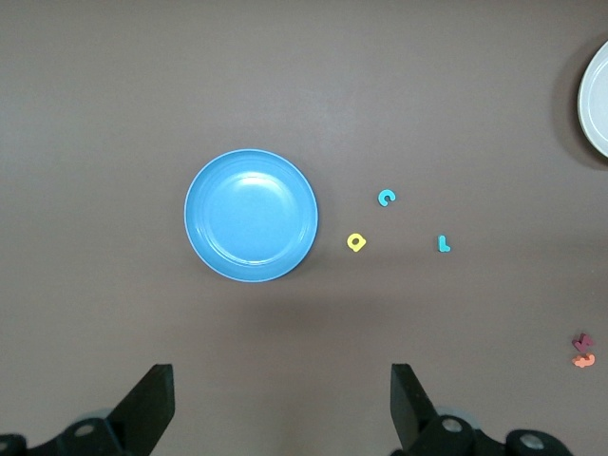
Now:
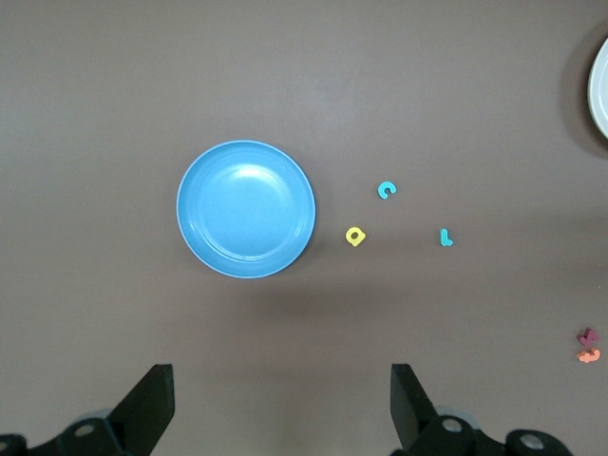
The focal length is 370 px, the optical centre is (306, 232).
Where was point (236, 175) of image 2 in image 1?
[241, 182]
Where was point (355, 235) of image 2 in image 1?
[356, 241]
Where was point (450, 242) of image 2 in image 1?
[448, 248]
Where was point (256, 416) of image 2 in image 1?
[257, 419]
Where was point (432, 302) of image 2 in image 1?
[431, 307]
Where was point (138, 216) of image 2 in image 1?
[146, 221]
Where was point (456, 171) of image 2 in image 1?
[453, 180]
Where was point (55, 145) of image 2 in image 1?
[68, 153]
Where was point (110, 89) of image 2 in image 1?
[123, 100]
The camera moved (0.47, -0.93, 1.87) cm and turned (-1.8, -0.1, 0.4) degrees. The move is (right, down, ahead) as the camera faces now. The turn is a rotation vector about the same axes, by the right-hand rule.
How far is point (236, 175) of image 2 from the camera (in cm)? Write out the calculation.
In image 1: (241, 182)
Lens distortion: small
With the camera's turn undone = (241, 182) rotated by (1.8, 0.1, -0.4) degrees = (241, 171)
Shift in x = 241 - 236 = 5 px, too small to triangulate
Depth ≈ 53.1 cm
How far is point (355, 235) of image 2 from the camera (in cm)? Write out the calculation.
In image 1: (356, 241)
Lens distortion: small
With the camera's turn undone = (356, 241) rotated by (1.8, 0.1, -0.4) degrees = (357, 229)
Shift in y = 229 - 235 = -6 px, too small to triangulate
Depth ≈ 54.8 cm
